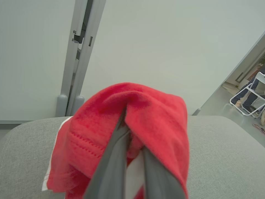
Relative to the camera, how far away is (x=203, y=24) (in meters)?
0.593

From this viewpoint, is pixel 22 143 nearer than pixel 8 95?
Yes

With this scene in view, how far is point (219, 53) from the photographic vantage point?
2.475 ft

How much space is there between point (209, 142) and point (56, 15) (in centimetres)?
64.5

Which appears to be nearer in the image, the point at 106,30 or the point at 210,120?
the point at 106,30

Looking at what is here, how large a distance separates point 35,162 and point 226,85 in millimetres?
4245

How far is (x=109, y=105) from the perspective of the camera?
9.9 centimetres

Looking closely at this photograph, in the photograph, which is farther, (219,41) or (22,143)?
(219,41)

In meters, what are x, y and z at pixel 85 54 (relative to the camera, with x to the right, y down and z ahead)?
(-0.172, -0.166, 0.496)

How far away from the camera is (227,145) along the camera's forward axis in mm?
518

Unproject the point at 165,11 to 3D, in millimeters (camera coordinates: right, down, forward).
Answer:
(121, -325, 495)

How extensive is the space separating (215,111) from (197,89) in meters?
1.317

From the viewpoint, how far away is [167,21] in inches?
20.63

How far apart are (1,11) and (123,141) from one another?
49.6cm

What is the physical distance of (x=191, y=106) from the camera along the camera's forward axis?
1.041 m

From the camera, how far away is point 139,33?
0.514 m

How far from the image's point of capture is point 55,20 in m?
0.393
